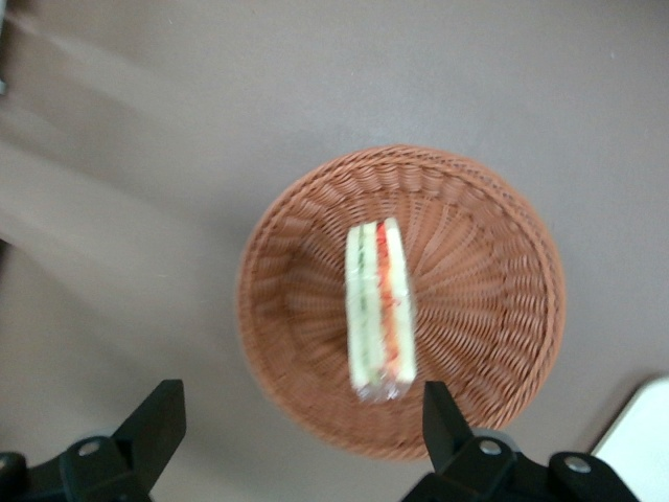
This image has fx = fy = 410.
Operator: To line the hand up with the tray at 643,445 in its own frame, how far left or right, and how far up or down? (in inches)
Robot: Right 12.9 inches / down 7.1 inches
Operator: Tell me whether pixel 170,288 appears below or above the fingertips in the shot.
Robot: Above
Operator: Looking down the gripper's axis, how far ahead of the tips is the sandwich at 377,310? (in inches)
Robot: 6.1 inches
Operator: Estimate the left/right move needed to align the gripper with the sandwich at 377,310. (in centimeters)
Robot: Right 4.5 centimeters
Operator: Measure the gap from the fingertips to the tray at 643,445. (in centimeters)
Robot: 43.7 centimeters
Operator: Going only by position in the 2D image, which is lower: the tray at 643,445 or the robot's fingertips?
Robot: The tray at 643,445
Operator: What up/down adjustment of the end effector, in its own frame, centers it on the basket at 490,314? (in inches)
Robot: Down 1.7 inches
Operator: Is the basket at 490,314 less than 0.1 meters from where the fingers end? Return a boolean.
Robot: False
